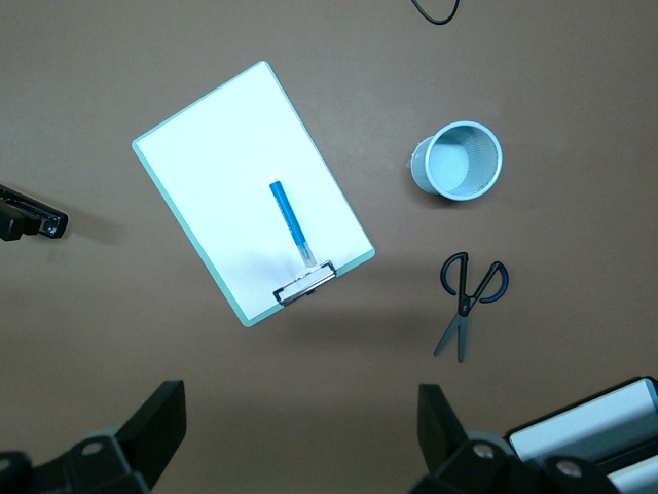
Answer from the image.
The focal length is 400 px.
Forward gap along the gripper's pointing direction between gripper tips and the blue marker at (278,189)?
0.394 m
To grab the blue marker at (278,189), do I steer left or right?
Left
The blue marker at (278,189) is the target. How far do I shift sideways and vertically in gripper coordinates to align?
Left: 0.058 m, up: 0.095 m
